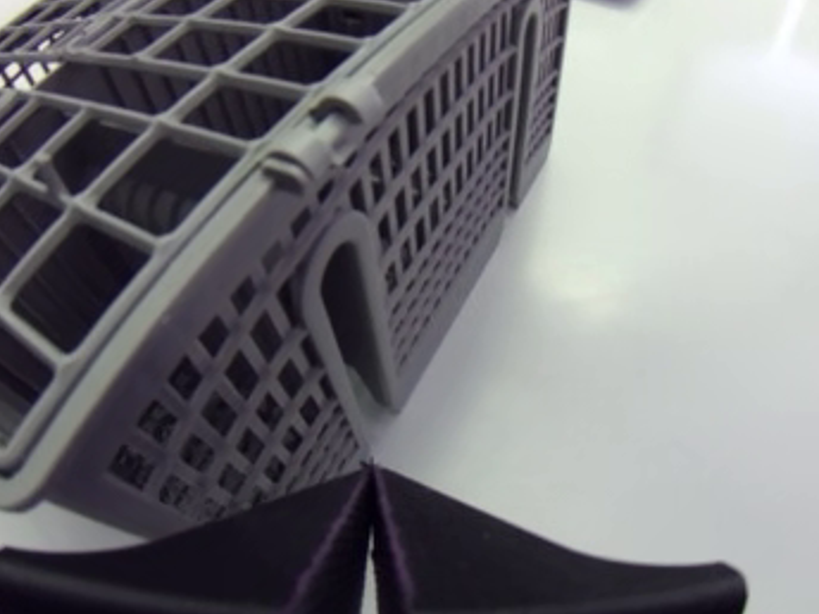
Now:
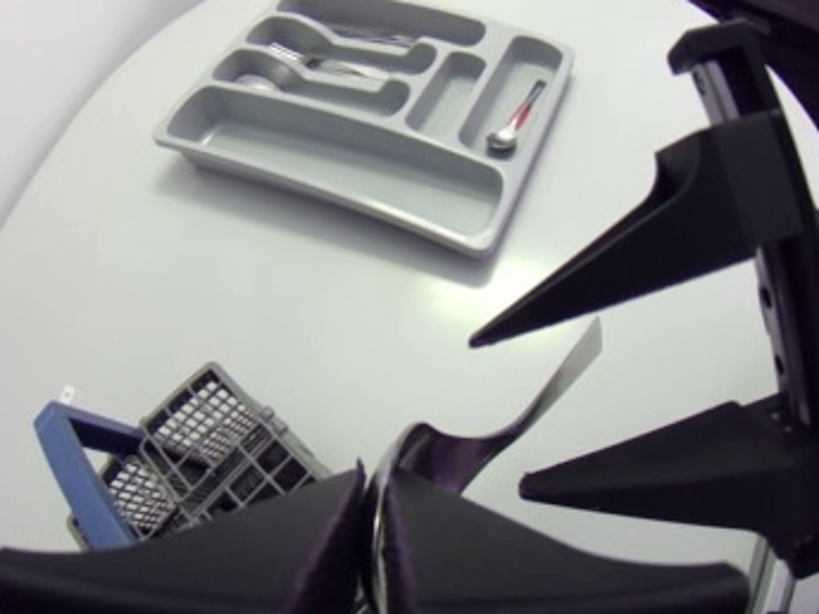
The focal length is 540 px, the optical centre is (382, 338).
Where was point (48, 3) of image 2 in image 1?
out of view
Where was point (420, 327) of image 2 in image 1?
hidden
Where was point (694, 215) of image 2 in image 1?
moved
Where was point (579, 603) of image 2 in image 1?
on the gripper
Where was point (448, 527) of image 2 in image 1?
on the gripper
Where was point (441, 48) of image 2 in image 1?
out of view
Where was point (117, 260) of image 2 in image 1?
out of view
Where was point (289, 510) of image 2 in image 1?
on the gripper
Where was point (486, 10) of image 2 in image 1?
out of view
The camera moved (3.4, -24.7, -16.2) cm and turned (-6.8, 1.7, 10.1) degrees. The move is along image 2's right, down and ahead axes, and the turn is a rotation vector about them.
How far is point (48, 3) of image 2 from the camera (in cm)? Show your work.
Match in image 1: out of view, so can't triangulate
Estimated depth ≈ 52.4 cm
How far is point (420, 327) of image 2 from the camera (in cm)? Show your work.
Match in image 1: hidden, so can't triangulate
Estimated depth ≈ 43.1 cm
